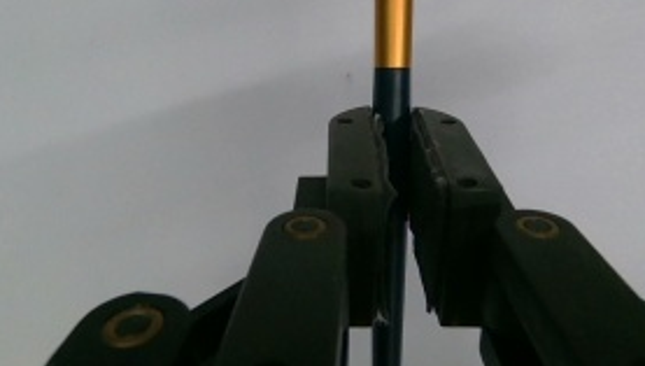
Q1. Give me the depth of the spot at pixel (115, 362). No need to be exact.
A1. About 6 cm from the camera.

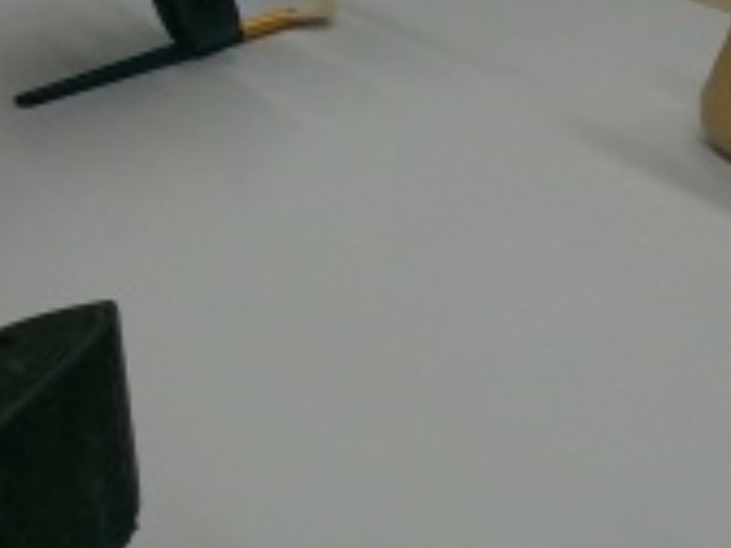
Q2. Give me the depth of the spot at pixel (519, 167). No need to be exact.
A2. About 35 cm from the camera.

